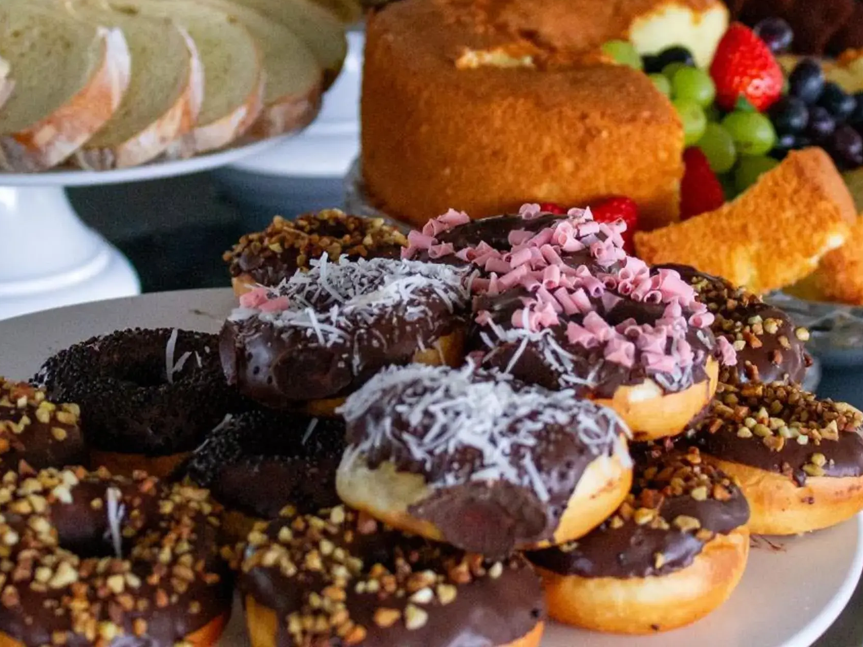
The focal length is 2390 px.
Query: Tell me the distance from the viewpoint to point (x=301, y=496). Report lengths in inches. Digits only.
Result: 30.8
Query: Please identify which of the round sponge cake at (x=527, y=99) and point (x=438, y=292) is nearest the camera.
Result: point (x=438, y=292)
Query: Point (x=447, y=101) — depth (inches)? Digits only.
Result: 43.3
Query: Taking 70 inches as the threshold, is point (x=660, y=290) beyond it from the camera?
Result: No.
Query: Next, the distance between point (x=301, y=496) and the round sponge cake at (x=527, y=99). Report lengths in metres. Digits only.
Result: 0.343
